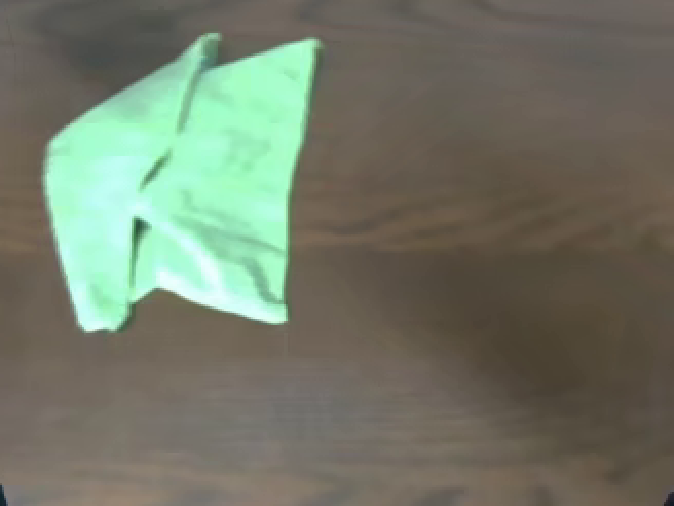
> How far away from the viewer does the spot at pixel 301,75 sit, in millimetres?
about 589 millimetres
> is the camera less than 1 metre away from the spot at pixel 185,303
yes
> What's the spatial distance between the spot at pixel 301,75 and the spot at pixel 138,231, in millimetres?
about 200 millimetres
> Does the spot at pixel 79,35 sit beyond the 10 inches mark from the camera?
yes
